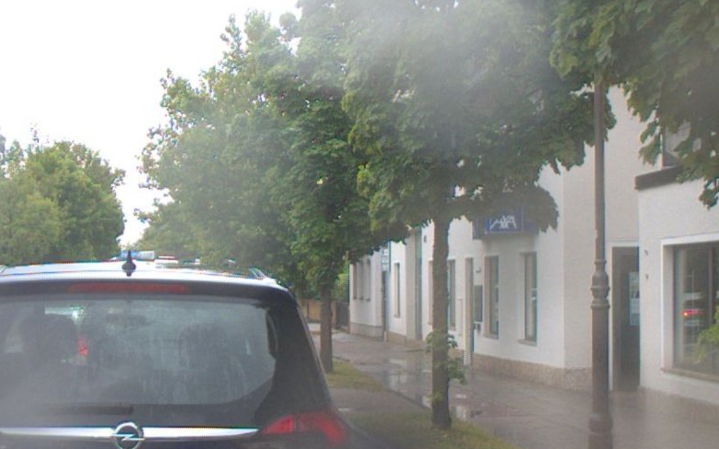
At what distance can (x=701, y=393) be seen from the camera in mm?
18660

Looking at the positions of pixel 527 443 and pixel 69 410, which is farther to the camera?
pixel 527 443

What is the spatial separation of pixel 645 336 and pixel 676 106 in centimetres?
1376

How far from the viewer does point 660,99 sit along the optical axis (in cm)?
754

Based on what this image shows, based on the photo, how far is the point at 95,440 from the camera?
16.8 feet

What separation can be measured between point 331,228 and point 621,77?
795 inches

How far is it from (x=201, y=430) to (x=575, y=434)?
12252 millimetres

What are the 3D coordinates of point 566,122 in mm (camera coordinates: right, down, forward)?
(2206, -1037, 16407)

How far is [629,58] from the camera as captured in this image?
7596 mm

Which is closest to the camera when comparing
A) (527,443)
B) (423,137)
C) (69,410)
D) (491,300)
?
(69,410)

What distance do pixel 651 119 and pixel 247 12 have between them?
2016 inches

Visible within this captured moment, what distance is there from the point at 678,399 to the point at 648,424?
1.74 m

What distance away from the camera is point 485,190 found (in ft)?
54.1

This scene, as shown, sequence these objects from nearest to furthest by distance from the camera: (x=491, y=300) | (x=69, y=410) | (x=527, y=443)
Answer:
(x=69, y=410), (x=527, y=443), (x=491, y=300)

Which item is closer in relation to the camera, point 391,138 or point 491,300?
point 391,138

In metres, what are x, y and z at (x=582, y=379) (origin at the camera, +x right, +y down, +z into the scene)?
(3.70, 2.48, 25.32)

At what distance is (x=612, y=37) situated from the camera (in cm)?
748

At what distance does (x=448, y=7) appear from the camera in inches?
654

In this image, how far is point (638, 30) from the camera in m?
7.43

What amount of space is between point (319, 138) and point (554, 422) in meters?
12.1

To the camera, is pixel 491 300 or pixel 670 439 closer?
pixel 670 439

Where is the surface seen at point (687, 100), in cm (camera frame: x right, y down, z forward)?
(157, -57, 743)

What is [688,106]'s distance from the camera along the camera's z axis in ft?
24.4
